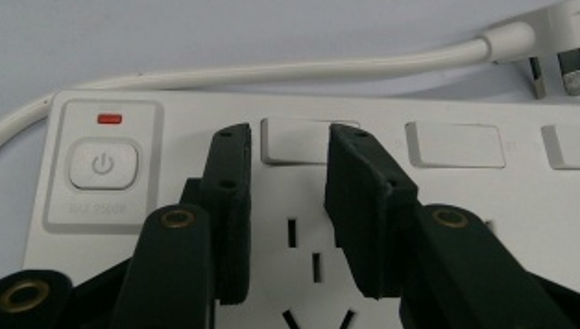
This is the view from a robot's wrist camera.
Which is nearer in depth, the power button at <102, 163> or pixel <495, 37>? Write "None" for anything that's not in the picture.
The power button at <102, 163>.
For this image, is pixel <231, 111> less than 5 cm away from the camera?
No.
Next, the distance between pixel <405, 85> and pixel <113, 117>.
Around 11 cm.
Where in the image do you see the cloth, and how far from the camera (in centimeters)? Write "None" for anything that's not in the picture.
None
